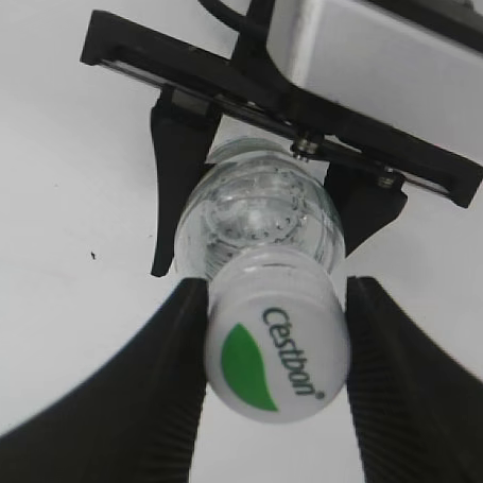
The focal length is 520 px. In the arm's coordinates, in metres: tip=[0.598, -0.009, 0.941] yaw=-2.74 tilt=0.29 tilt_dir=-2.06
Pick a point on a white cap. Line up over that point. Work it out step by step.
White cap: at (276, 349)
Spot straight below the gripper: (278, 317)
Error right in the picture ≈ -0.004 m
Error up in the picture ≈ 0.001 m
Picture right, in the arm's axes = (cos(yaw), sin(yaw)) = (cos(-2.74), sin(-2.74)) = (-0.920, -0.391)
Picture up, in the arm's axes = (-sin(yaw), cos(yaw)) = (0.391, -0.920)
Move = error right × picture right + error up × picture up = -0.004 × (-0.920, -0.391) + 0.001 × (0.391, -0.920) = (0.004, 0.001) m
New position = tip + move = (0.598, -0.009) + (0.004, 0.001) = (0.602, -0.008) m
Distance to move = √(0.004² + 0.001²) = 0.004 m
Lined up before the move (within 0.02 m)? 0.004 < 0.02, so yes
